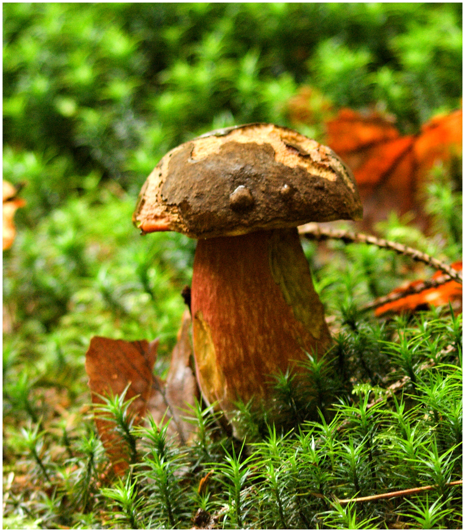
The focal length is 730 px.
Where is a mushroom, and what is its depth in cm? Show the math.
Position in the image: (250, 249)
Edges: (247, 125), (250, 398)
Span in pixels = √((250 - 247)² + (398 - 125)²) = 273 px
Physical span ≈ 9.0 cm
Distance from the camera = focal length · physical span / span in pixels = 730 · 9.0 / 273 = 24.1 cm
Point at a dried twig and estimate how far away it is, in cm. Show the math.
Position in the image: (397, 493)
Edges: (339, 503), (462, 482)
Span in pixels = √((462 - 339)² + (503 - 482)²) = 125 px
Physical span ≈ 3.5 cm
Distance from the camera = focal length · physical span / span in pixels = 730 · 3.5 / 125 = 20.4 cm
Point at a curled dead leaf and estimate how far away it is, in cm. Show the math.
Position in the image: (141, 386)
Edges: (116, 472), (186, 309)
Span in pixels = √((186 - 116)² + (472 - 309)²) = 177 px
Physical span ≈ 6.3 cm
Distance from the camera = focal length · physical span / span in pixels = 730 · 6.3 / 177 = 26.0 cm
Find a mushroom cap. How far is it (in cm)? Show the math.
Position in the image: (245, 184)
Edges: (140, 193), (352, 176)
Span in pixels = √((352 - 140)² + (193 - 176)²) = 213 px
Physical span ≈ 6.5 cm
Distance from the camera = focal length · physical span / span in pixels = 730 · 6.5 / 213 = 22.3 cm
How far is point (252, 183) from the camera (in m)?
0.218
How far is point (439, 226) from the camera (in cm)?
33.8
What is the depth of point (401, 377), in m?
0.245
